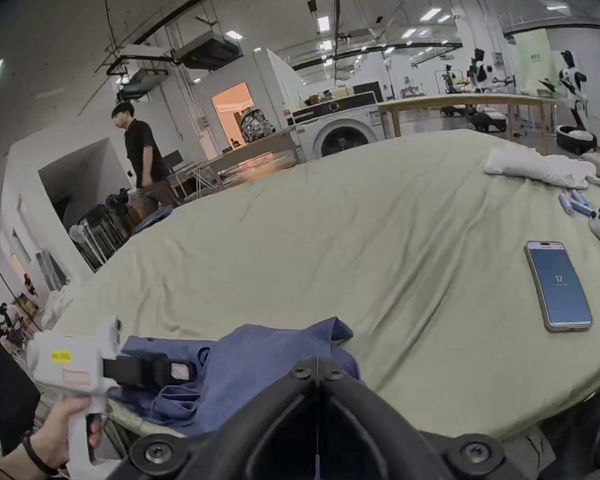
- Give me the depth of the spot at <113, 249>. In m, please.
- approximately 3.90 meters
- Check if the spot at <117, 236> is closer to camera than the spot at <250, 195>. Return a boolean.
- false
- The spot at <153, 104> is less than 10 meters from camera, true? Return a boolean.
- true
- From where this photo was taken, how far away is the spot at <281, 268>? In m, please.
- approximately 0.41 meters
- Is the spot at <131, 222> or the spot at <438, 419> the nearer one?
- the spot at <438, 419>
